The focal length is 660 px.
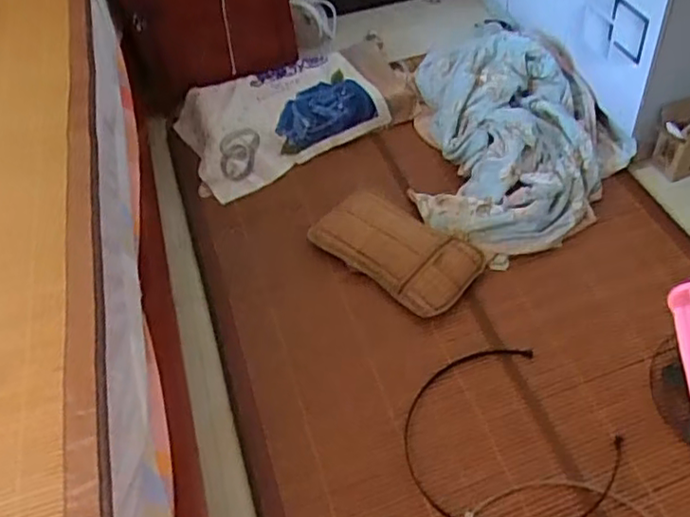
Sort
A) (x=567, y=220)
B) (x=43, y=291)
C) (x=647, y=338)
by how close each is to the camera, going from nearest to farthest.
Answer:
(x=43, y=291) < (x=647, y=338) < (x=567, y=220)

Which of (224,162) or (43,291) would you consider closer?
(43,291)

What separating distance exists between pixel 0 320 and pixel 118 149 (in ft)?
2.097

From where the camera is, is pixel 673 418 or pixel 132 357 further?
pixel 673 418

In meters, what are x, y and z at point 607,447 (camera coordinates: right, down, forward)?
(0.514, 0.371, 1.256)

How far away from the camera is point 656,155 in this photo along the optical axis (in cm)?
157.1

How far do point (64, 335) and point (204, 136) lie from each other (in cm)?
122.6

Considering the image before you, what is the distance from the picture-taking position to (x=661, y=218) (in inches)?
64.11

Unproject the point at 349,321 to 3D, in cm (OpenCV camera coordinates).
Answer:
(1.3, 16.4, 171.8)

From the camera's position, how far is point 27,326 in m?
0.983

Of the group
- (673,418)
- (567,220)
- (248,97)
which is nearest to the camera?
(673,418)

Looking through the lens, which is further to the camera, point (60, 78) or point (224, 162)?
point (224, 162)

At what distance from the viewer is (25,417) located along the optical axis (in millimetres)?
863

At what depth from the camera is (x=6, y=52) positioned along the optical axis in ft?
5.205

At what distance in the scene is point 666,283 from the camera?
153.5cm

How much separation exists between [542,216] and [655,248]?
29.7cm

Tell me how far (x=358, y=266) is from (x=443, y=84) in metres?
0.628

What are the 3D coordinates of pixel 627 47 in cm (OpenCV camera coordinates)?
(67.7, -50.5, 151.9)

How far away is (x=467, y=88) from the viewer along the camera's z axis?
1.790 meters

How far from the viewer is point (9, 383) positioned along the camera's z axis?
906 millimetres

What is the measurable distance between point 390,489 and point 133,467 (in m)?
0.537

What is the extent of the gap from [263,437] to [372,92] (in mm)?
1088

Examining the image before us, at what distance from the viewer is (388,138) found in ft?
6.688
